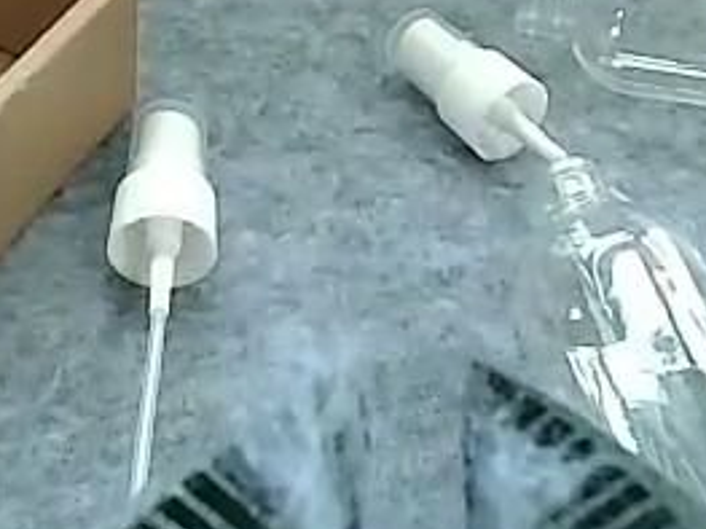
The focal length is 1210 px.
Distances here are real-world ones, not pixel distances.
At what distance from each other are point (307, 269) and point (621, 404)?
7.5 centimetres

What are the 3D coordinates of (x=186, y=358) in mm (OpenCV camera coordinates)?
(-35, 20, 255)

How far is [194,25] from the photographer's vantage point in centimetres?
32.2

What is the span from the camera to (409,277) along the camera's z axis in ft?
0.90

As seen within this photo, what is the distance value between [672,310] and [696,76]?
0.269 feet

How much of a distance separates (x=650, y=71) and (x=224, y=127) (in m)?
0.12

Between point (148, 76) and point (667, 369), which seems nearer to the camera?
point (667, 369)

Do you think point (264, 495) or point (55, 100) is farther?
point (55, 100)

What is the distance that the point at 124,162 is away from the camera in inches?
11.36

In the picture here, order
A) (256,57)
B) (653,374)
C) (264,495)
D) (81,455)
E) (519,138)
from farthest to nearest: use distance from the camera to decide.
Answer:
(256,57) → (519,138) → (653,374) → (81,455) → (264,495)

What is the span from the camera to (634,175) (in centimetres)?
30.0

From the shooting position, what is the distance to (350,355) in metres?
0.26

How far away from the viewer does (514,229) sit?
28.5 cm

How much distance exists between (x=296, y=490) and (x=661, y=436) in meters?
0.16

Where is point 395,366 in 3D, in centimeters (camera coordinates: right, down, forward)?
(0.9, 2.2, 25.8)

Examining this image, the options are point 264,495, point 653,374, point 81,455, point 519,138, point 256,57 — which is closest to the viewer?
point 264,495

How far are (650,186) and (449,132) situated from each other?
0.171 feet

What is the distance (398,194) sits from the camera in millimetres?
290

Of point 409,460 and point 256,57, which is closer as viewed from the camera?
point 409,460

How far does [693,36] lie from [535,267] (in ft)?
0.33

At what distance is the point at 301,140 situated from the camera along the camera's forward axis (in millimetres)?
298

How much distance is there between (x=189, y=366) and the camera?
10.01 inches

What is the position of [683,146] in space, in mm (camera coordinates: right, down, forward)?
(85, -30, 308)
